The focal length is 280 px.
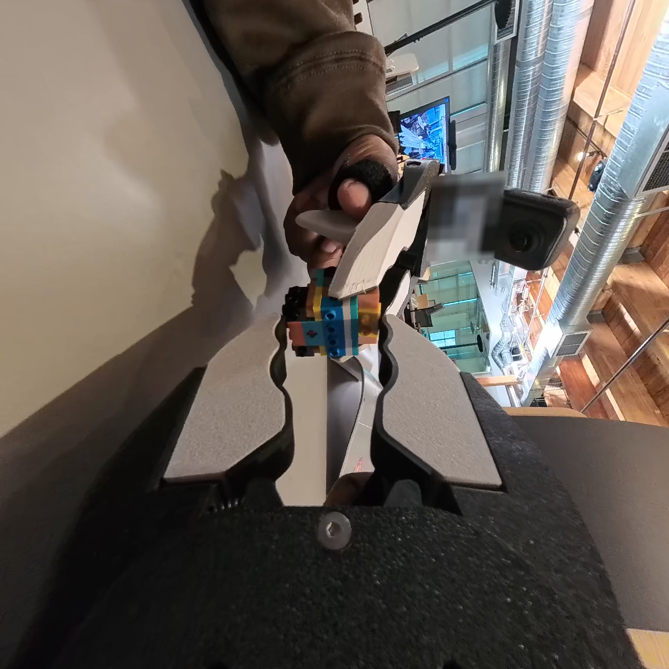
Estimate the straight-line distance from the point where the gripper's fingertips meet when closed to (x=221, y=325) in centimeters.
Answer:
6.7

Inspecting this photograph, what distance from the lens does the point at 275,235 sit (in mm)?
241

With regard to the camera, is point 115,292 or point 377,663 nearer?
point 377,663

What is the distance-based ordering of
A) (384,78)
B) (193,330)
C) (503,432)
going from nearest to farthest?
(503,432), (193,330), (384,78)

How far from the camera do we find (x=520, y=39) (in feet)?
12.567

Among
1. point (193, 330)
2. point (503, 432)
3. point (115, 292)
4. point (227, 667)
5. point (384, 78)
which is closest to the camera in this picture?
point (227, 667)

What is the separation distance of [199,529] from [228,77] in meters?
0.281

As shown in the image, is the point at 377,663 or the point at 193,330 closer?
the point at 377,663

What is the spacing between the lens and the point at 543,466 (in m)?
0.065

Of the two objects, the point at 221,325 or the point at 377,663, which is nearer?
the point at 377,663

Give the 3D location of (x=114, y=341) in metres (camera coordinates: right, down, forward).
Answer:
(-0.084, 0.003, 0.106)

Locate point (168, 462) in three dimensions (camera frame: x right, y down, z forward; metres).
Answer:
(-0.038, 0.029, 0.064)

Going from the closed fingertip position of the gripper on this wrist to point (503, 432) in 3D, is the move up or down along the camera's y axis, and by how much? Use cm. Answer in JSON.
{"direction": "down", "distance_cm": 3.4}

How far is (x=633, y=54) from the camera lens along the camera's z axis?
287.4 cm

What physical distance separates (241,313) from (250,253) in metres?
0.048

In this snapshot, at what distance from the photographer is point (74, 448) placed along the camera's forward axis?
0.090m

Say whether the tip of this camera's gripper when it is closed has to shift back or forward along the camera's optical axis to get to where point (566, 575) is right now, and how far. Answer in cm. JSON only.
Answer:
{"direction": "back", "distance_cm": 9.6}

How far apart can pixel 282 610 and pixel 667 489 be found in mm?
758

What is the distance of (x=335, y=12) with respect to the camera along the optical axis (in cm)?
19.1

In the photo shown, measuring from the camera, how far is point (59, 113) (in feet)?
0.332

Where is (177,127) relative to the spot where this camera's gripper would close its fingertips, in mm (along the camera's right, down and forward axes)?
(-86, -105, 9)

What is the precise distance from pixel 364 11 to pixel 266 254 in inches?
251.59

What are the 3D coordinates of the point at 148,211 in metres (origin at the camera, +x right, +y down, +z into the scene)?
(-0.085, -0.056, 0.129)

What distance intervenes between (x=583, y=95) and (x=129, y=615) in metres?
5.521

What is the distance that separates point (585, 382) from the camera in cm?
483.1

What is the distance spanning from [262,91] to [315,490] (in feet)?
1.057

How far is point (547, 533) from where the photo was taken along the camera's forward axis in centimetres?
5.4
